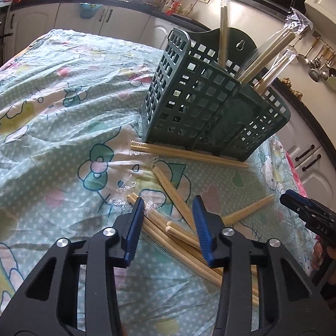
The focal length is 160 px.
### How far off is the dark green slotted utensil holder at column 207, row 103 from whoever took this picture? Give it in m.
The depth is 0.144 m.

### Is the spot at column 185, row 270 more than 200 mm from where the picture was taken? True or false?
false

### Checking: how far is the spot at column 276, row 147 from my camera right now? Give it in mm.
Around 381 mm.

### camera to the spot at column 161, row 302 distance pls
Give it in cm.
That's 9.0 cm.

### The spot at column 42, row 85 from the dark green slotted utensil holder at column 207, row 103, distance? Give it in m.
Around 0.224 m.

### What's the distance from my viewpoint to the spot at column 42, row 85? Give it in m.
0.149 m, roughly.

